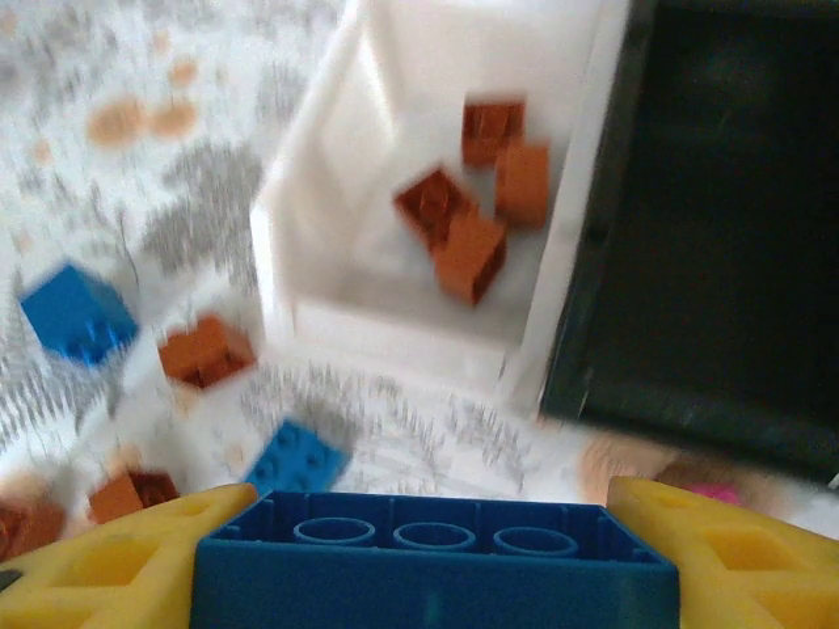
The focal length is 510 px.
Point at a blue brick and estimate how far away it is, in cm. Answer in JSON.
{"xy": [80, 317], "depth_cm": 24.7}
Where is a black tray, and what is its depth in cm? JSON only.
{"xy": [698, 340], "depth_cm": 23.1}
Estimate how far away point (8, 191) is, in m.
0.324
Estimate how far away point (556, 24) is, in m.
0.229
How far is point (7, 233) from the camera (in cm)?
31.2
